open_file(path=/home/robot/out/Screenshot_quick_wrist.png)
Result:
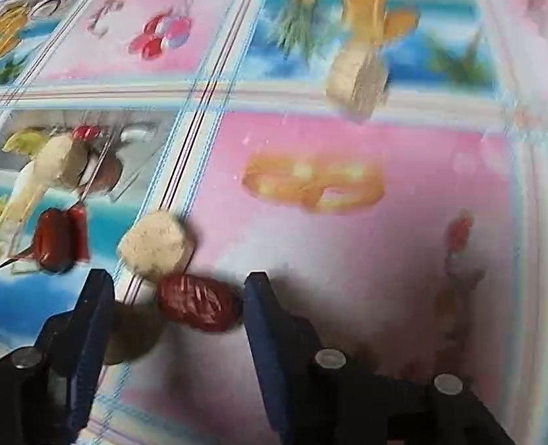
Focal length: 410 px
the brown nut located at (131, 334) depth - 13 centimetres
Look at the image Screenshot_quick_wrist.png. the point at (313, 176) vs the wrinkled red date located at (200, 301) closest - The wrinkled red date located at (200, 301)
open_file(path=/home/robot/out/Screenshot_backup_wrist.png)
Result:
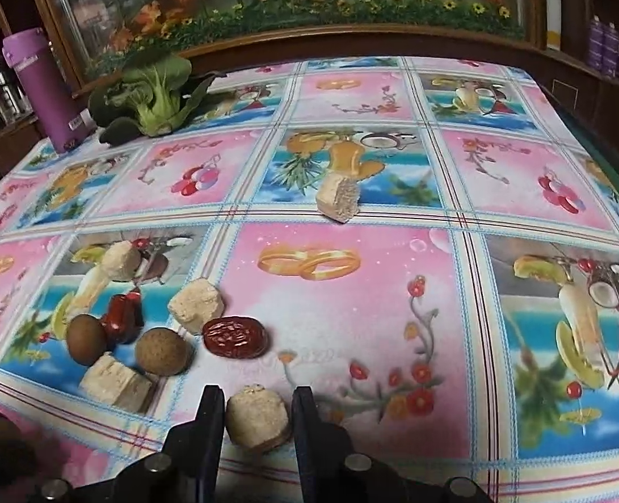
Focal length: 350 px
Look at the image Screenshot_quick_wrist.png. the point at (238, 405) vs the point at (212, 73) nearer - The point at (238, 405)
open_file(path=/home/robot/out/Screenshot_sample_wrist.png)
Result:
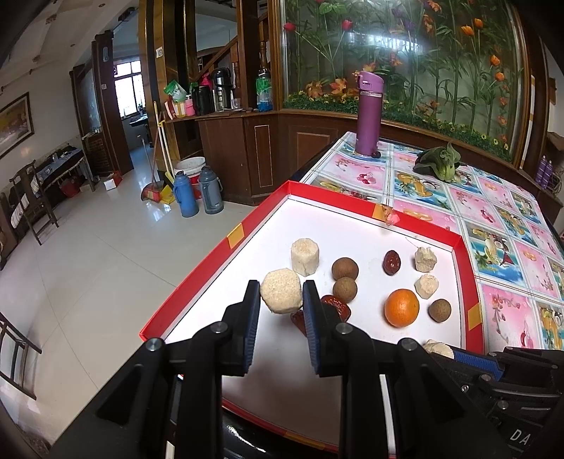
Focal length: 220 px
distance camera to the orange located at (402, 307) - 14 centimetres
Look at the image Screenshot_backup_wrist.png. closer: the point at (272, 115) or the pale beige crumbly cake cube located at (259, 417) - The pale beige crumbly cake cube located at (259, 417)
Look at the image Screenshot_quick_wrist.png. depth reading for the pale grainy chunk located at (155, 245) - 13 centimetres
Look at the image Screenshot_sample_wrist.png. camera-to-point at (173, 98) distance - 136 centimetres
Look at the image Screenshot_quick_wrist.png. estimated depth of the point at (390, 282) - 13 centimetres
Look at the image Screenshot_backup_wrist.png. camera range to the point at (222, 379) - 14 centimetres
